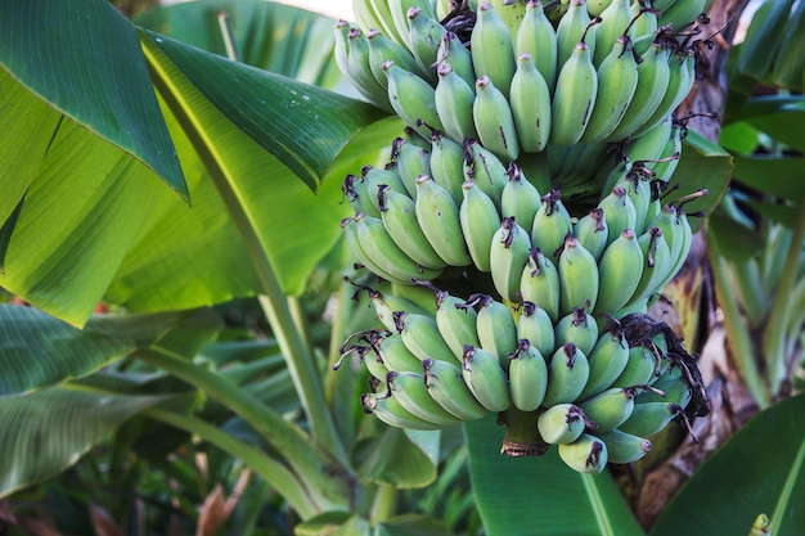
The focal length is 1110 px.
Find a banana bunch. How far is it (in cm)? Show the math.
Position in the image: (529, 374)
Edges: (341, 348), (704, 400)
Span in the image = sqrt((704 - 341)^2 + (400 - 348)^2) = 367 px
True span: about 34.0 cm
Distance = focal length * true span / span in the image = 1110 * 34.0 / 367 = 102.8 cm
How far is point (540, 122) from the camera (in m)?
1.06
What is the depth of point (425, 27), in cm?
112.6
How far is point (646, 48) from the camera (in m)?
1.09
